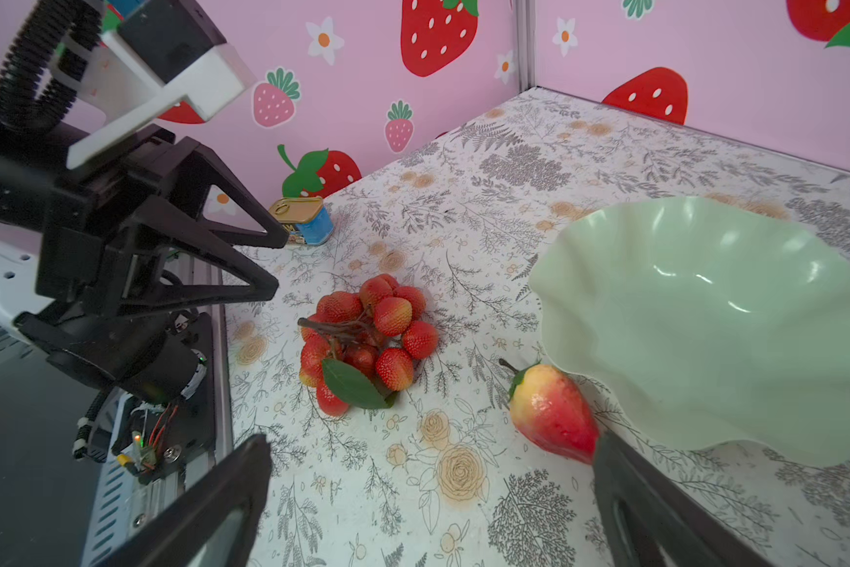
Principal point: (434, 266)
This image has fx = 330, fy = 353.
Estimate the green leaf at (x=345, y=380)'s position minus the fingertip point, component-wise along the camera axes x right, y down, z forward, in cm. (-7.2, 4.1, 18.3)
